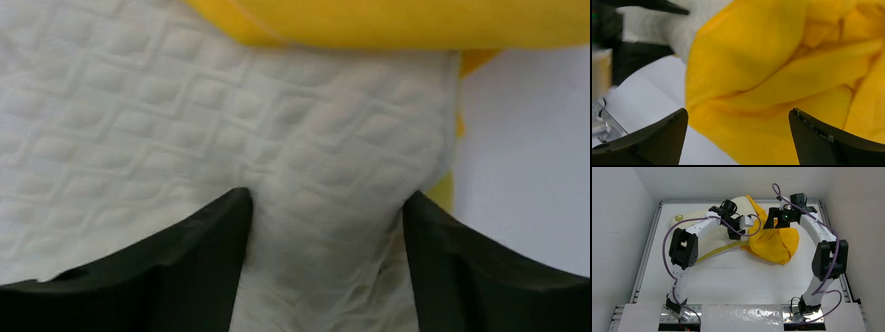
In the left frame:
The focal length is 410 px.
* **gripper advance to level with the quilted pillow at 160,106:** 0.018 m
* **required lateral move for the quilted pillow at 160,106:** Left
